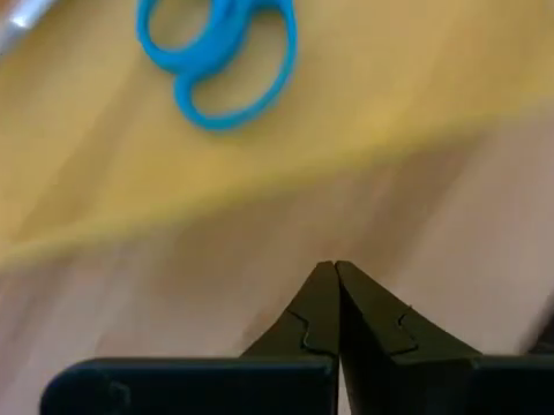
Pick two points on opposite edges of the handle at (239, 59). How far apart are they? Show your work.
Actual span: about 3.3 cm
Endpoints: (202, 36), (283, 87)
Span in pixels = sqrt((283 - 202)^2 + (87 - 36)^2) = 96 px
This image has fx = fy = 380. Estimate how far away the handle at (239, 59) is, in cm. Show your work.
Depth = focal length * actual span / span in pixels = 380 * 3.3 / 96 = 13.1 cm
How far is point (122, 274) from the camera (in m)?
0.144
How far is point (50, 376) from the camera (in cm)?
14.3
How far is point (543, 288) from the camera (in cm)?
15.9
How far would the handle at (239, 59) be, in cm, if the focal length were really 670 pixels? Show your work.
Depth = focal length * actual span / span in pixels = 670 * 3.3 / 96 = 23.0 cm
